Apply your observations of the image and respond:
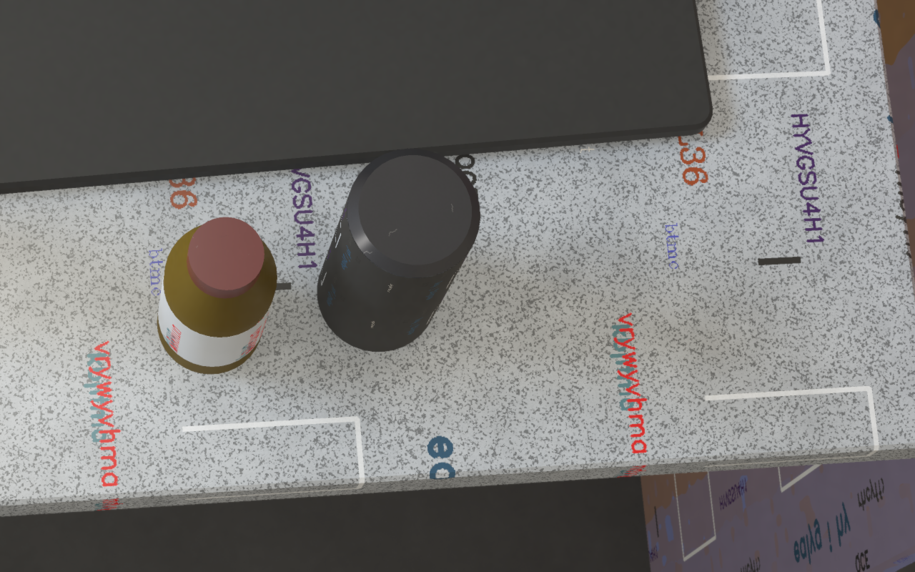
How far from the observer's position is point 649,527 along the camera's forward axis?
2066mm

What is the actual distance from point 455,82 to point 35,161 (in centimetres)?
18.9

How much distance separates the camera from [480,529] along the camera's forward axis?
2.058 meters

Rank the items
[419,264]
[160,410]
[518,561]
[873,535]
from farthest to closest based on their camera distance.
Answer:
[518,561]
[873,535]
[160,410]
[419,264]

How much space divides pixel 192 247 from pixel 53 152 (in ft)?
0.443

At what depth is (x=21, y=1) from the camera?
1.198m

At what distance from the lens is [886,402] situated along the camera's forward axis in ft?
4.006

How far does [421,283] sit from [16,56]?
23.3 cm

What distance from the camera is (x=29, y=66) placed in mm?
1191

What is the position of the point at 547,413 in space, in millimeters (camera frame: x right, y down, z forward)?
(39, 56, 1197)

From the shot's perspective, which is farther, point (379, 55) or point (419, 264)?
point (379, 55)

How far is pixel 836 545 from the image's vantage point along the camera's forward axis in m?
1.592

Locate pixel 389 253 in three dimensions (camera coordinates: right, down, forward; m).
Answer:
(-0.027, -0.013, 1.065)

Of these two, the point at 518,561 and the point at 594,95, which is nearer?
the point at 594,95

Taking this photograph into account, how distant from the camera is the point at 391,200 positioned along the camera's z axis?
1.071 m

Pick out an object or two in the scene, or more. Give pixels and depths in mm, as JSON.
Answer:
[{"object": "can", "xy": [397, 249], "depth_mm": 1066}]

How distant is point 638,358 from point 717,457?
0.183 feet

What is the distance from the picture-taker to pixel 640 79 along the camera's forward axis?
123.1cm
